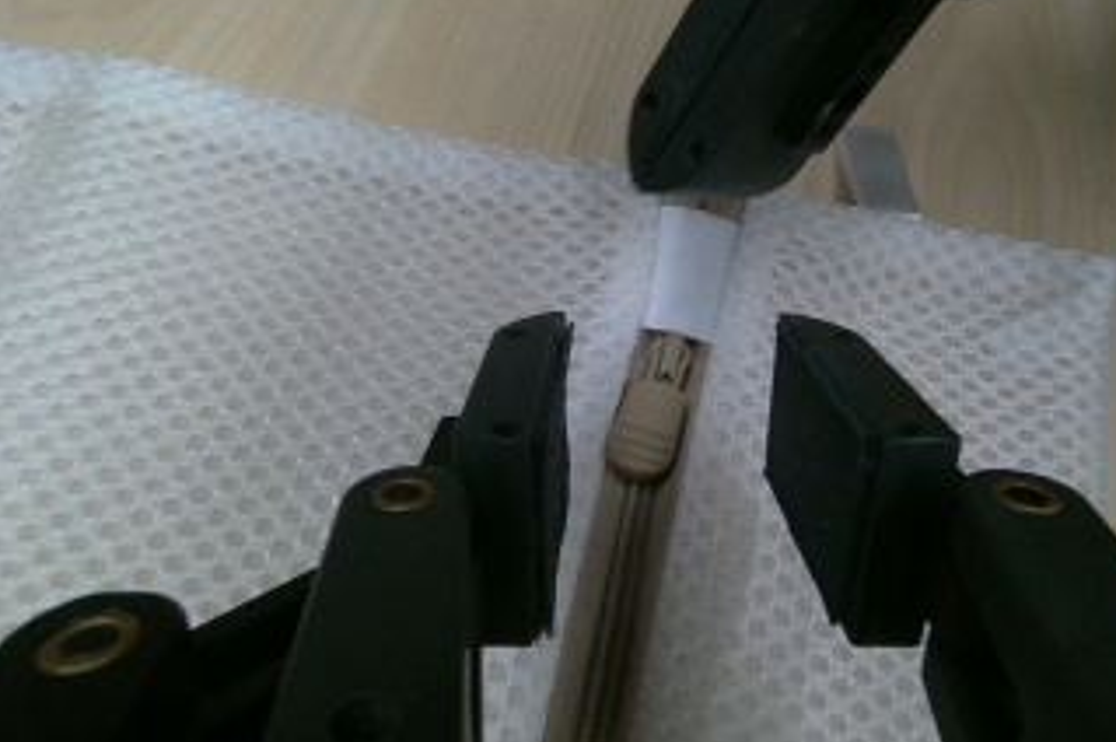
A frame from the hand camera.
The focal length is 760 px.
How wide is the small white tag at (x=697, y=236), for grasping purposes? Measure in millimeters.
13 millimeters.
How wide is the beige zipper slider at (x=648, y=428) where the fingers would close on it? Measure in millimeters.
10 millimeters.
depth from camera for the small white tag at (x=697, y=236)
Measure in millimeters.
146 millimeters.
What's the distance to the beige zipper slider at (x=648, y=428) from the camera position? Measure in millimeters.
131 millimeters.
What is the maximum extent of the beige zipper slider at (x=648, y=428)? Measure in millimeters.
28 millimeters.
